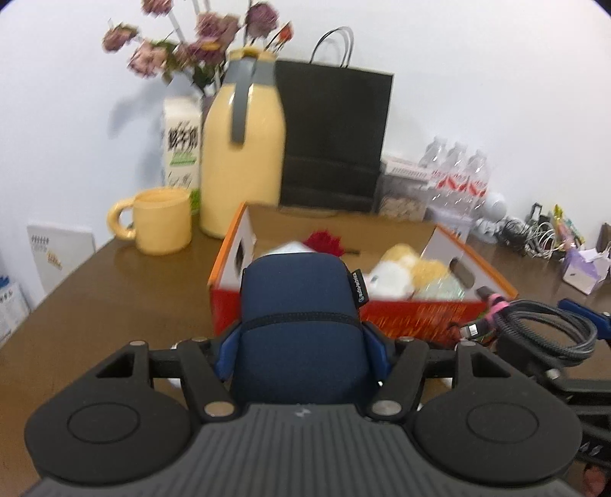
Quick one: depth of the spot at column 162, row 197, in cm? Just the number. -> 42.4
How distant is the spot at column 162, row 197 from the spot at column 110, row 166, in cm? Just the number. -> 42.5
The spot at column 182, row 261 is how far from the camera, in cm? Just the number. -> 38.0
